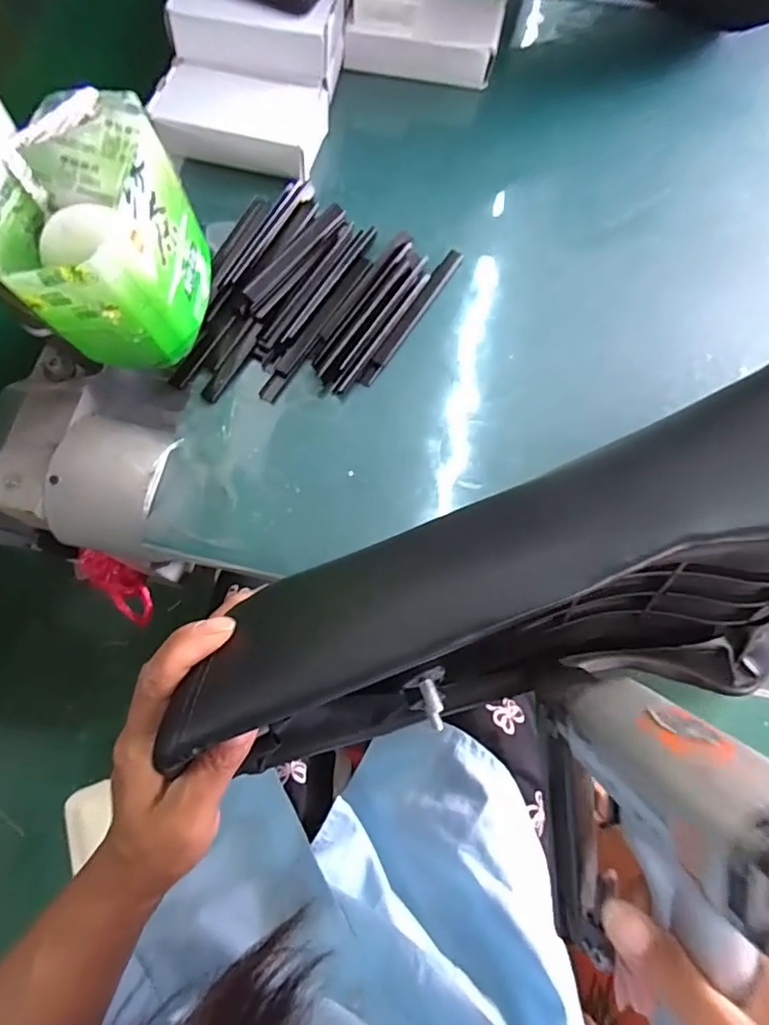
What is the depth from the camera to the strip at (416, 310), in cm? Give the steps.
Opposite edges: (458, 251), (362, 385)
Actual size across the view: about 11.6 cm
Apparent size = sqrt((458 - 362)^2 + (385 - 251)^2) = 165 px
Focal length: about 530 px
Distance from the camera = focal length * actual size / apparent size = 530 * 11.6 / 165 = 37.3 cm
